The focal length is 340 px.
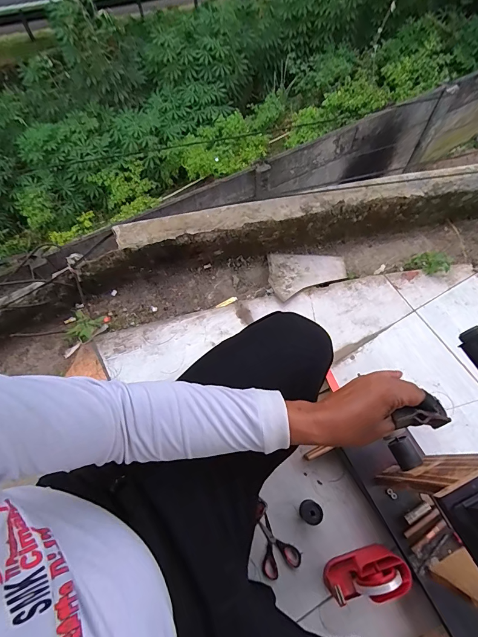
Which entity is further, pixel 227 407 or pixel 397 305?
pixel 397 305

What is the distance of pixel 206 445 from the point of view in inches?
16.11

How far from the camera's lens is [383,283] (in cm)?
96.5

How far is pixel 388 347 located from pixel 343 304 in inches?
6.40

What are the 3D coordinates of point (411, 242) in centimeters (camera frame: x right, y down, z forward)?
(54.1, -24.0, 105.8)

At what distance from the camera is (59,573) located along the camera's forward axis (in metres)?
0.289

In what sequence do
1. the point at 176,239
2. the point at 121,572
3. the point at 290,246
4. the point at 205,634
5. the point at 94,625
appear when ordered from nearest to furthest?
the point at 94,625
the point at 121,572
the point at 205,634
the point at 176,239
the point at 290,246

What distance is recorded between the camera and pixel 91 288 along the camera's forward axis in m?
1.005

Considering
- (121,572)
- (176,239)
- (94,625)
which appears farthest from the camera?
(176,239)

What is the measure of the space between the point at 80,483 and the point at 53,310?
2.177 ft

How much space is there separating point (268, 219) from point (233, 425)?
0.671 m

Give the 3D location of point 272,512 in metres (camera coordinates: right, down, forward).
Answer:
(0.075, 0.434, 0.754)

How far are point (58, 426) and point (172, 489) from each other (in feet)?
0.743

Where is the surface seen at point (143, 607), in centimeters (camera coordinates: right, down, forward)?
(-10.1, 30.7, 35.7)

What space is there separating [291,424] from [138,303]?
0.726 m

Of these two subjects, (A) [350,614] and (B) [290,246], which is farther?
(B) [290,246]

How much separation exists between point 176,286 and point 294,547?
73.0 cm

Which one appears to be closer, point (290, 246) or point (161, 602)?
point (161, 602)

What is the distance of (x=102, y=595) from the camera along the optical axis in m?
0.335

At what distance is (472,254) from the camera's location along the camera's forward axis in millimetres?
1035

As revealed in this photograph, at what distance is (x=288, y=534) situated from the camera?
2.411 ft

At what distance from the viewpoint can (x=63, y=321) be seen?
3.273ft

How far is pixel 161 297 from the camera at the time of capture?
40.07 inches
